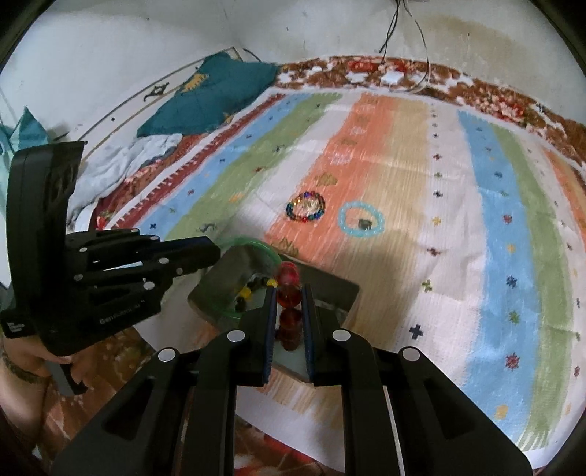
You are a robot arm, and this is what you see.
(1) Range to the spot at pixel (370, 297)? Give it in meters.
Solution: 0.240 metres.
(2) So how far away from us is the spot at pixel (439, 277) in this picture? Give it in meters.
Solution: 0.226 metres.
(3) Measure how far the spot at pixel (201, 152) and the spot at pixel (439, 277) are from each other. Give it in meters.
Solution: 0.620 metres.
